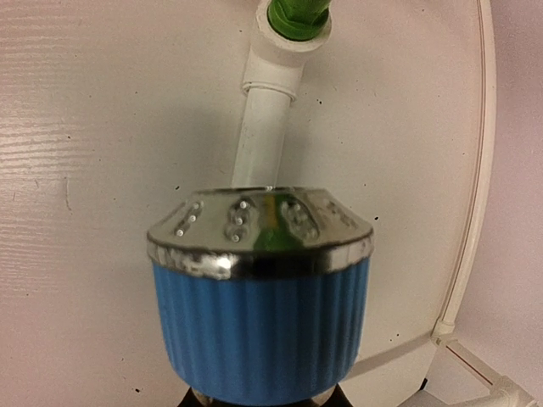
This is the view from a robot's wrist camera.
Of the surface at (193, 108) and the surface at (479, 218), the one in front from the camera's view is the surface at (193, 108).
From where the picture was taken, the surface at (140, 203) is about 154mm away.
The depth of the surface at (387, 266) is 289mm.
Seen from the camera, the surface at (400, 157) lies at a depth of 267mm.
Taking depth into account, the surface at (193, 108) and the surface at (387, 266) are 247mm apart.
